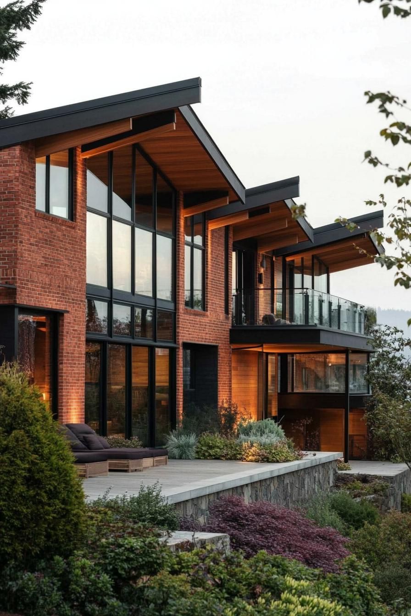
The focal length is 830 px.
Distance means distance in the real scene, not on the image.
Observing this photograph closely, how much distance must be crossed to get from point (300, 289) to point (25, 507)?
56.4 ft

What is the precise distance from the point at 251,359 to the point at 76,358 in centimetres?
1015

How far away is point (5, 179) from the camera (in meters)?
14.1

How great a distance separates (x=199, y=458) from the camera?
18094mm

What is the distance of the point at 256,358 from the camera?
1005 inches

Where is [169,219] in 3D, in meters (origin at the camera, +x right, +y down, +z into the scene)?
(-0.87, -2.16, 20.14)

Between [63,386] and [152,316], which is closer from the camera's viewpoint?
[63,386]

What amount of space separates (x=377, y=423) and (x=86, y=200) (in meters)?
11.7

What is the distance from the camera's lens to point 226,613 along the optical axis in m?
6.34

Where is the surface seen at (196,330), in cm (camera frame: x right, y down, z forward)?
(-23, 57, 2103)

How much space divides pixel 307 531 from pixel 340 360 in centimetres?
1600

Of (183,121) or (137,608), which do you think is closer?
(137,608)

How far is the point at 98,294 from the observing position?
660 inches

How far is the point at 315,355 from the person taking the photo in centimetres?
2691

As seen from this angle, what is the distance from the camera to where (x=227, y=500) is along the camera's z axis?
10844mm

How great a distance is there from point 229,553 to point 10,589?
2.37m

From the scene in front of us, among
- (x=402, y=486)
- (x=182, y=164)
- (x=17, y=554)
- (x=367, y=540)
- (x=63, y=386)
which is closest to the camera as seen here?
(x=17, y=554)

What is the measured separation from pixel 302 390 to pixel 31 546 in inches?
828

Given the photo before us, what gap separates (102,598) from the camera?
6.52 m

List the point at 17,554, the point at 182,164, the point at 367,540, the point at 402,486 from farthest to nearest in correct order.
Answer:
the point at 402,486
the point at 182,164
the point at 367,540
the point at 17,554

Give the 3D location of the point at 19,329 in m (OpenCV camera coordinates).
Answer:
(-3.20, 0.37, 14.27)

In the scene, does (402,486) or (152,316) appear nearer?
(152,316)

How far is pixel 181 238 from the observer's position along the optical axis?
66.9 feet
